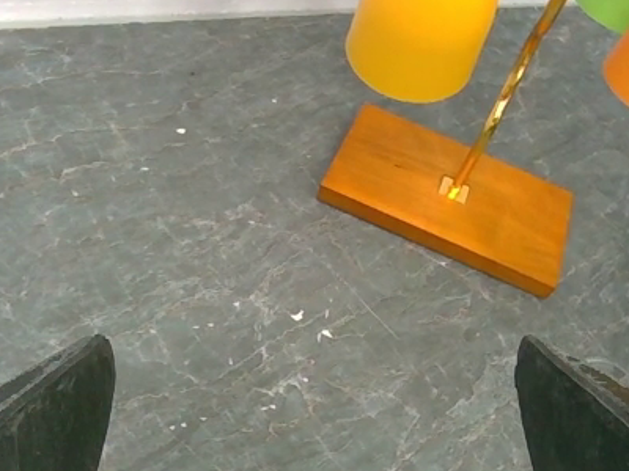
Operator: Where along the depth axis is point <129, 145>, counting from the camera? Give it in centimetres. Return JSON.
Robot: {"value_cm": 57.3}
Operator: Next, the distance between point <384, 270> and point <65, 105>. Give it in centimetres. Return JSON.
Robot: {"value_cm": 30.4}
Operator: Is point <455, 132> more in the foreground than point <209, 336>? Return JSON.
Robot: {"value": false}
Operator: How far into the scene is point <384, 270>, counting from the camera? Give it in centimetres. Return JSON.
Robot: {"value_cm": 54.8}
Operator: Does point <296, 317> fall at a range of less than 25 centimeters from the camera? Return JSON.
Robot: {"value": false}
